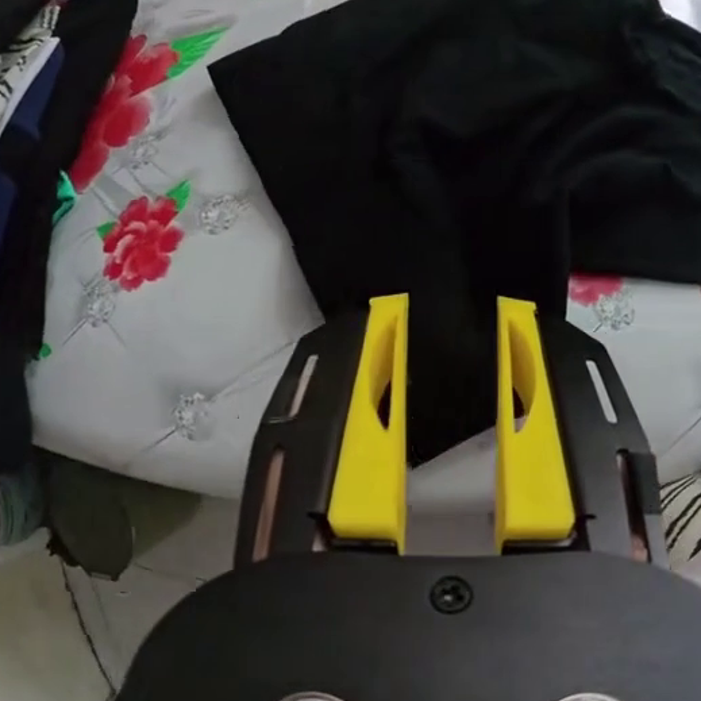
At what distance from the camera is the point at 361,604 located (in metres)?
0.051

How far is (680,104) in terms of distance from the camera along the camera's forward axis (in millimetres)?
184

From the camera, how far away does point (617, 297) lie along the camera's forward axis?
196 millimetres

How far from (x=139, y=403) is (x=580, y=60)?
40.2 cm

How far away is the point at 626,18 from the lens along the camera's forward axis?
0.185 m

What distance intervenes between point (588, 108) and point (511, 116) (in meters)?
0.066

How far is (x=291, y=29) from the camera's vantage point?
245 mm

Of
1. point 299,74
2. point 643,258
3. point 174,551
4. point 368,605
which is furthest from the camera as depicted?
point 174,551

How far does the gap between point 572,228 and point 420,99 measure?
0.442 feet

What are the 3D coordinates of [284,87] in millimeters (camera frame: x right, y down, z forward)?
(-60, -185, 239)

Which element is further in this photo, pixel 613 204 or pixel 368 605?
pixel 613 204

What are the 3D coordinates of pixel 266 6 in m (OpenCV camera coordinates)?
(-0.104, -0.306, 0.265)

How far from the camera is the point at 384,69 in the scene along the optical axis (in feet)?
0.743

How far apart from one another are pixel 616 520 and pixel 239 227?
246mm

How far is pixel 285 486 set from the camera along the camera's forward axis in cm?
7.6

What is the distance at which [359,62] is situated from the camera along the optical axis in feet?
0.747

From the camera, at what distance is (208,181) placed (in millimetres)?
248

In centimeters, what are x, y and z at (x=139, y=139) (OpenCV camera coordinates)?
(-18.2, -15.7, 26.4)

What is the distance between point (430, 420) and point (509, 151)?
0.174 meters

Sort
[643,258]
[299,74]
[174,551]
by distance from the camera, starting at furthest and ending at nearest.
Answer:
[174,551] > [299,74] > [643,258]

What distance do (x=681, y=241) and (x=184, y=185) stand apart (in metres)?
0.352

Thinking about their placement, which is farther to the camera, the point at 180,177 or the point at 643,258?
the point at 180,177

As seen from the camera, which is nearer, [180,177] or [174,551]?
[180,177]
